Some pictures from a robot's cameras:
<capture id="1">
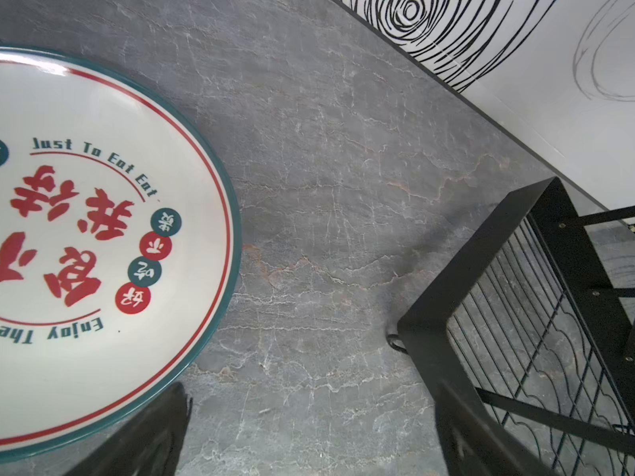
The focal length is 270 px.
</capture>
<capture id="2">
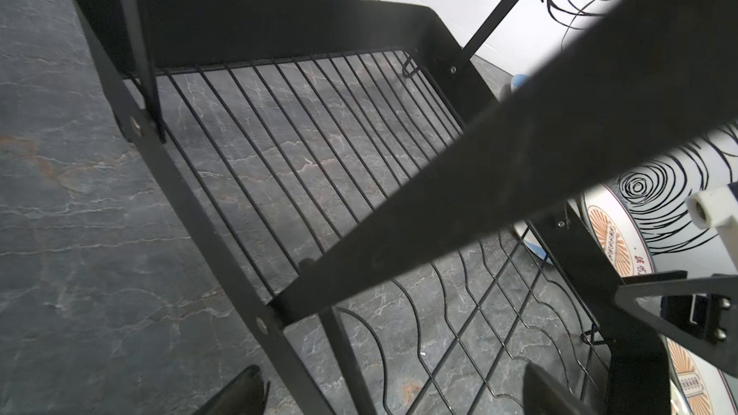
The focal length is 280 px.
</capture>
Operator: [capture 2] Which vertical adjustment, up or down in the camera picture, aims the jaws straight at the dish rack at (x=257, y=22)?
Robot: up
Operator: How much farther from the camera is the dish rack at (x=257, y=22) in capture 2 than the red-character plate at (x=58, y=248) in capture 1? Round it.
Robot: 1 in
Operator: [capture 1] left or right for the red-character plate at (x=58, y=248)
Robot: left
